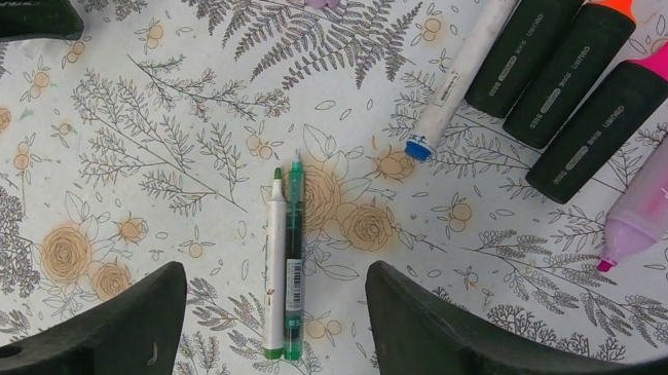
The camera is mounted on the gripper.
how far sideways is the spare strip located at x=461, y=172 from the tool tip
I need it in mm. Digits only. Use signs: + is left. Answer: Not visible.
Does the photo show a pink highlighter? Answer: Yes.
Locate a white pen with one point. Answer: x=465, y=68
